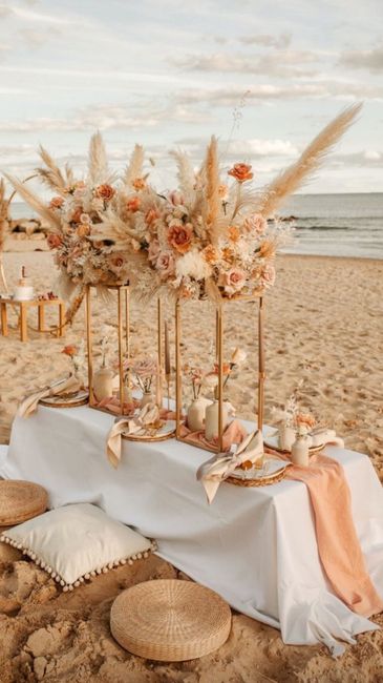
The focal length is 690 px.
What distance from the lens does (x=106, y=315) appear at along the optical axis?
11672 millimetres

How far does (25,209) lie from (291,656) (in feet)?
235

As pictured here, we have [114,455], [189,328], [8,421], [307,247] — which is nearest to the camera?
[114,455]

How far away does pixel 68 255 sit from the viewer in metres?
4.33

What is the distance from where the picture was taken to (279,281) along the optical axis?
16.8 meters

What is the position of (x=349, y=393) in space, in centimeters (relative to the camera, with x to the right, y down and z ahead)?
(169, 55, 729)

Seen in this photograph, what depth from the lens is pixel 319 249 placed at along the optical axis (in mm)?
28453

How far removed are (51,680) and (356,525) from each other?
1.86 m

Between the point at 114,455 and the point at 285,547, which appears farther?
the point at 114,455

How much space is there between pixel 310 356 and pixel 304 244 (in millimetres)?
22887

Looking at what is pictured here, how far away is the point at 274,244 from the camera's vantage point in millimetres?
3576

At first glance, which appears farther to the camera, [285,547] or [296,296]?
[296,296]

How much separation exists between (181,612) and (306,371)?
5.09m

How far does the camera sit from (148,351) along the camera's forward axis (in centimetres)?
901

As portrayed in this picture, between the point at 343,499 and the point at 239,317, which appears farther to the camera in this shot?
the point at 239,317

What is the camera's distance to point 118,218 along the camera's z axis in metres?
3.72

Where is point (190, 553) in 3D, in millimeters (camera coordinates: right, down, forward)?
(-6, 1198, 3883)

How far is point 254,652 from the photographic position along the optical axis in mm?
3174

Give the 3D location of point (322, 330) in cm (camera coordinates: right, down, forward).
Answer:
(204, -17, 1068)

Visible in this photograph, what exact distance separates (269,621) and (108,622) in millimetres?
791

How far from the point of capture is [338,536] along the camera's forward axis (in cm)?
366

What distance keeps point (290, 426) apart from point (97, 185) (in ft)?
6.11

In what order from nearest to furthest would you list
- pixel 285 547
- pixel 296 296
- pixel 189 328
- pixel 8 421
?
pixel 285 547 → pixel 8 421 → pixel 189 328 → pixel 296 296
